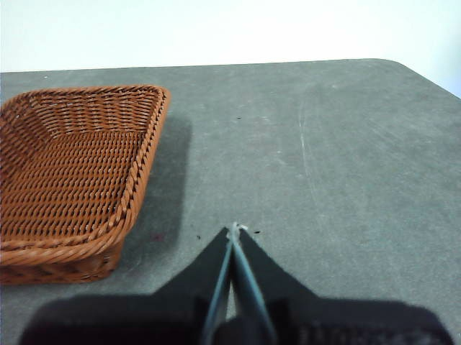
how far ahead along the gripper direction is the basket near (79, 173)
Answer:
Roughly 21.9 cm.
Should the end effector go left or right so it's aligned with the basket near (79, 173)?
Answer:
Left.
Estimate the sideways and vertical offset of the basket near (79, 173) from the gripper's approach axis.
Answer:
16.7 cm to the left, then 5.6 cm down.
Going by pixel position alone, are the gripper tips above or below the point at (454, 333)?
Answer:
Above.
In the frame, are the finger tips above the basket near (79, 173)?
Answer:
No.
